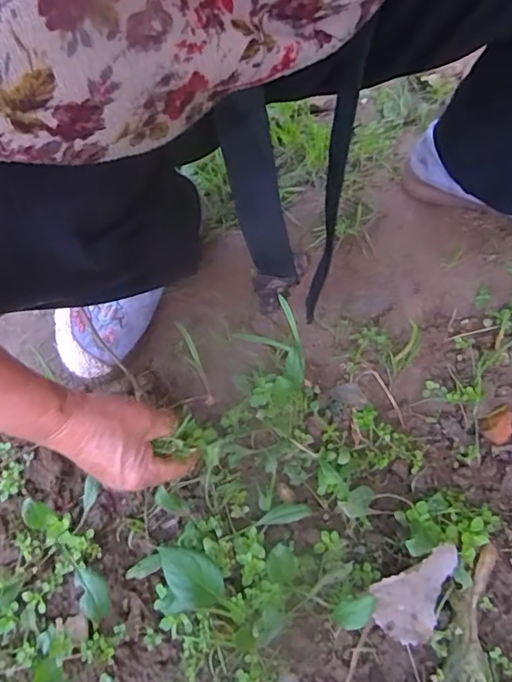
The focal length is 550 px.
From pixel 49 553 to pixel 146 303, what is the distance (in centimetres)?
23.7

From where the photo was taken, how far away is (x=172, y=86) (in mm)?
192

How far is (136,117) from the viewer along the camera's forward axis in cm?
19.6

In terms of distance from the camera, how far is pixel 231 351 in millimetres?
547

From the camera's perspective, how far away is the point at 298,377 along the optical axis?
47.4 cm

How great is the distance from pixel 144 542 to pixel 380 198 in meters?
0.43

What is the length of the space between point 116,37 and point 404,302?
0.43 meters

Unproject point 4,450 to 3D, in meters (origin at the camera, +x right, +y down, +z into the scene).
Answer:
(-0.230, 0.100, 0.502)

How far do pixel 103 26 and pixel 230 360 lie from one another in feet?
1.30

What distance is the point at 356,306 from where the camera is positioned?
55.0 cm

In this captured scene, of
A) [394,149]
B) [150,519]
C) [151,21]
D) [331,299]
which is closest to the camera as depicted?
[151,21]

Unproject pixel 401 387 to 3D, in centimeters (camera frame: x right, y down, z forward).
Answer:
(14.5, 4.6, 54.7)

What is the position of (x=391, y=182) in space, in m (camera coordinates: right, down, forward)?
(0.152, -0.178, 0.616)

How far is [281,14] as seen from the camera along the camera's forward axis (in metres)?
0.21

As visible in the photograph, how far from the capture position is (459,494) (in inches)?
19.45

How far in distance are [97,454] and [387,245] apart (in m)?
0.36

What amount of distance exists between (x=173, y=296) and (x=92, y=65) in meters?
0.39

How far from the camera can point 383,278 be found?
55.7 centimetres

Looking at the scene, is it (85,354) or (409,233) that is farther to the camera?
(409,233)

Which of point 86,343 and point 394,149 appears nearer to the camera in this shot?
point 86,343

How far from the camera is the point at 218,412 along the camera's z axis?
53.9cm

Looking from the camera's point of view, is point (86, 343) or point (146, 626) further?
point (86, 343)

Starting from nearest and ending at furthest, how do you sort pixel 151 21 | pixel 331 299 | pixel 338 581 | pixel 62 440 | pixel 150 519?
pixel 151 21, pixel 62 440, pixel 338 581, pixel 150 519, pixel 331 299
